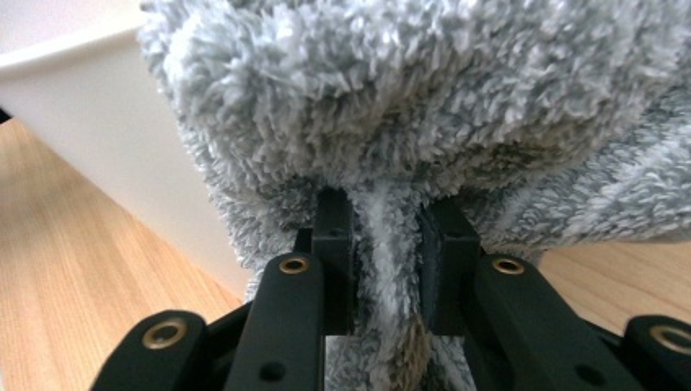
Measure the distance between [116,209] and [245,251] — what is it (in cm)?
21.6

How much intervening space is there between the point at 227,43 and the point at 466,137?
5.0 cm

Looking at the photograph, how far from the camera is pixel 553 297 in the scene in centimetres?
6.0

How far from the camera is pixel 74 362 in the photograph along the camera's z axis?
7.06 inches

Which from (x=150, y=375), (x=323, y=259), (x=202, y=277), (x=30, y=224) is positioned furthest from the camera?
(x=30, y=224)

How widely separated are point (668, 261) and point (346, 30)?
0.186 m

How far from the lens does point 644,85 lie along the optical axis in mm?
71

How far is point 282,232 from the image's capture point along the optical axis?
92 millimetres

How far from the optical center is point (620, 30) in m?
0.065

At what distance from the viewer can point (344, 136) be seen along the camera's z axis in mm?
77

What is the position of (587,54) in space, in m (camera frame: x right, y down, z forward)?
(0.045, -0.026, 0.065)

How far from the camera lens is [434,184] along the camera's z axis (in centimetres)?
8.4

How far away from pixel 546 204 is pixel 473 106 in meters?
0.035

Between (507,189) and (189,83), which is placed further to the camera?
(507,189)

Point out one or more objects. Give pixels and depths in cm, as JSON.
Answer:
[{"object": "towel", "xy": [424, 98], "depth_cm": 7.2}]

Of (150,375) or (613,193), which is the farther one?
(613,193)

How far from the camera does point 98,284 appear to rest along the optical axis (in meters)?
0.212

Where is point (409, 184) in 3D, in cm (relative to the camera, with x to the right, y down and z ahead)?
(1.5, -0.2, 8.3)
